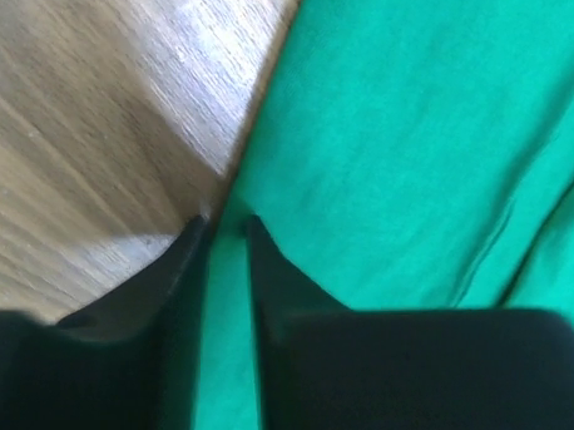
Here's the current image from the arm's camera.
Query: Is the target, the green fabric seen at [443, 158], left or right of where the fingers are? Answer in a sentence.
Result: The lateral correction needed for the green fabric is to the right.
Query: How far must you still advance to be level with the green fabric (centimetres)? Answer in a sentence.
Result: Projected onto the approach axis, the distance from the fingertips to the green fabric comes to 2.4 centimeters.
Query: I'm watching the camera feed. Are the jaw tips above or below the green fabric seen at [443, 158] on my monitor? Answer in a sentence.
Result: The jaw tips appear below the green fabric seen at [443, 158] in the picture.
